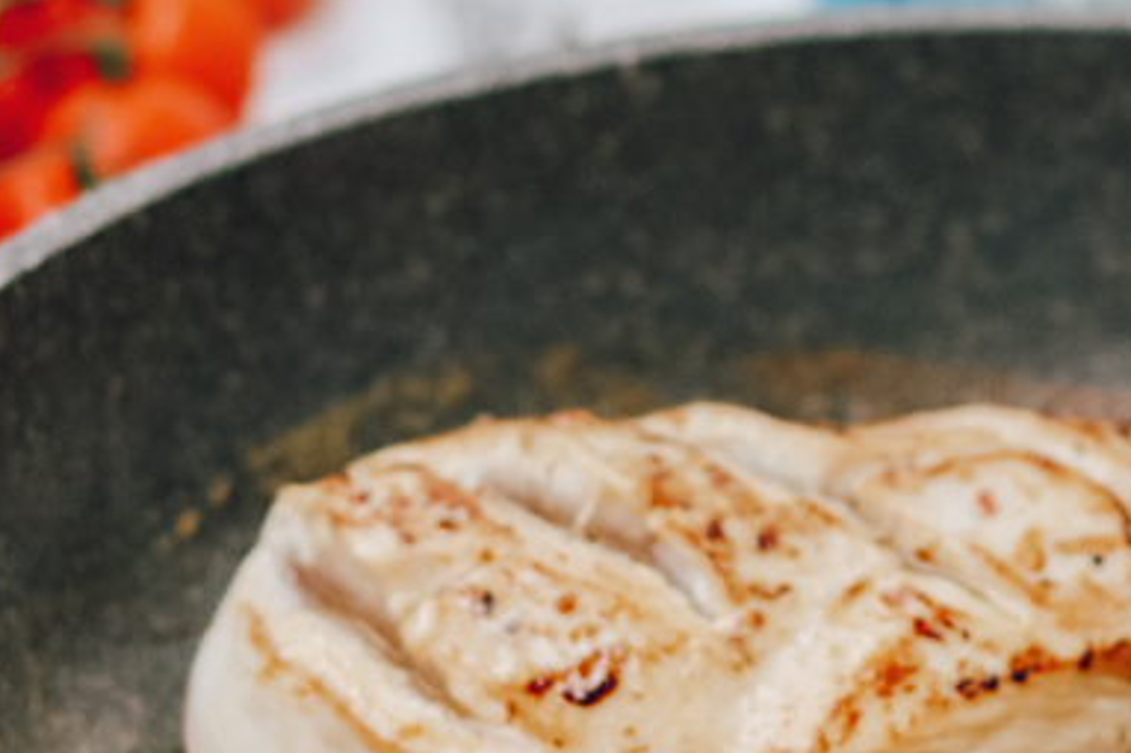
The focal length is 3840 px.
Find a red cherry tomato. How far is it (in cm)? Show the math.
Pixel: (134, 122)
Edge pixels: (45, 137), (228, 107)
Span in the image = √((228 − 45)² + (137 − 107)²) = 185 px
Actual span ≈ 2.9 cm
Depth = focal length × actual span ÷ span in the image = 3840 × 2.9 ÷ 185 = 60.2 cm
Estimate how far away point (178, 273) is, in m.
0.47
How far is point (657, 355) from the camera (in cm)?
50.6
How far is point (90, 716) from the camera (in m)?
0.45
